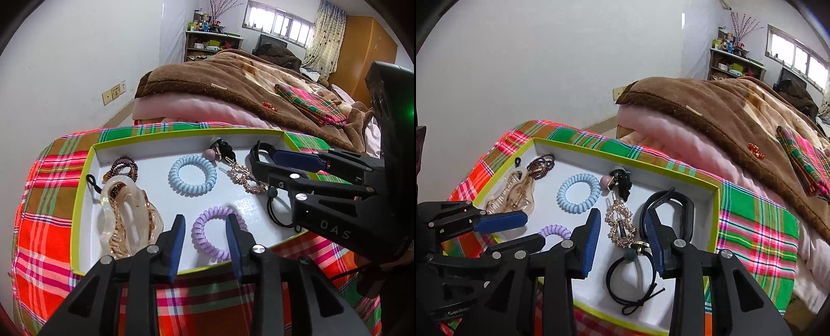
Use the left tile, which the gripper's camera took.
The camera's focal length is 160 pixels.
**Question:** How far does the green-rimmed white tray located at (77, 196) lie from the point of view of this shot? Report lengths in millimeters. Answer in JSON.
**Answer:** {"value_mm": 118}

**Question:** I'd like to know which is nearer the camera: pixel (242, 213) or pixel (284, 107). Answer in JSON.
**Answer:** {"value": "pixel (242, 213)"}

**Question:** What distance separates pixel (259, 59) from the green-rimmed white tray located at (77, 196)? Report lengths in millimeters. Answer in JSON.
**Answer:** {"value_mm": 1742}

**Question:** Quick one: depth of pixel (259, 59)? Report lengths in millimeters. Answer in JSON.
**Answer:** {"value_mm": 1191}

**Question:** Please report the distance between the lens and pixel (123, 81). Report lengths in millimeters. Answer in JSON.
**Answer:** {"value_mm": 899}

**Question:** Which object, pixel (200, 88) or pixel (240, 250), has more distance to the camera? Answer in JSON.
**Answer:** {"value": "pixel (200, 88)"}

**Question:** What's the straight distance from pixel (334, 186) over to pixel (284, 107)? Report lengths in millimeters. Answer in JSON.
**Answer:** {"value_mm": 483}

